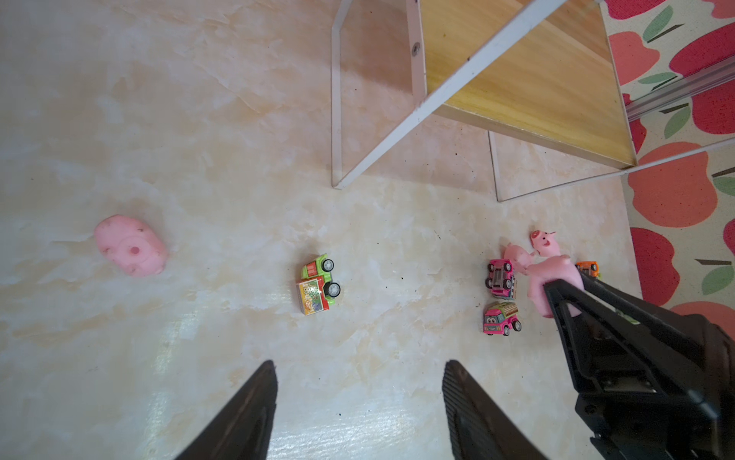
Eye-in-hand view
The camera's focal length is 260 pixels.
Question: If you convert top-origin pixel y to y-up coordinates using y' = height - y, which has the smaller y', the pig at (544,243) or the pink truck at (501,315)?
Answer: the pink truck

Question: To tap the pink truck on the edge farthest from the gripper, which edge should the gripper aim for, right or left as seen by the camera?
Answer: right

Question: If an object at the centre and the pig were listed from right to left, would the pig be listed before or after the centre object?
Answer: before

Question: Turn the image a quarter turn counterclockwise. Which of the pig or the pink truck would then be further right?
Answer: the pink truck

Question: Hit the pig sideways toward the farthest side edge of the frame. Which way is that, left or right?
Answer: left

